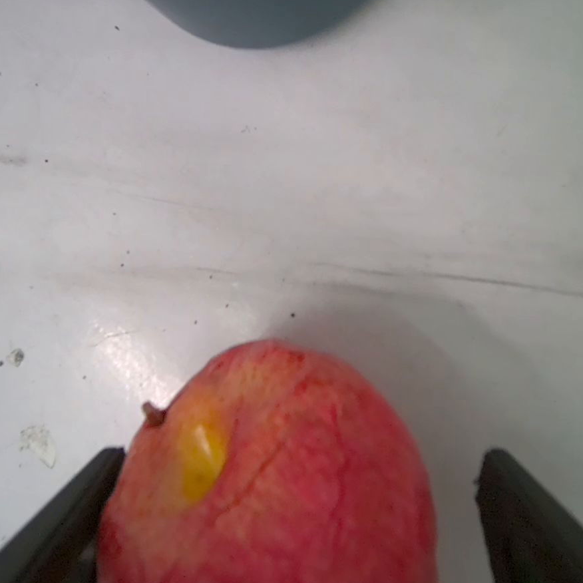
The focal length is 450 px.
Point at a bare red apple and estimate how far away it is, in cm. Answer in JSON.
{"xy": [271, 503], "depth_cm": 6.1}
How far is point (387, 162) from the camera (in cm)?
11.5
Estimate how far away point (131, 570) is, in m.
0.063
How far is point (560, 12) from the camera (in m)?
0.110
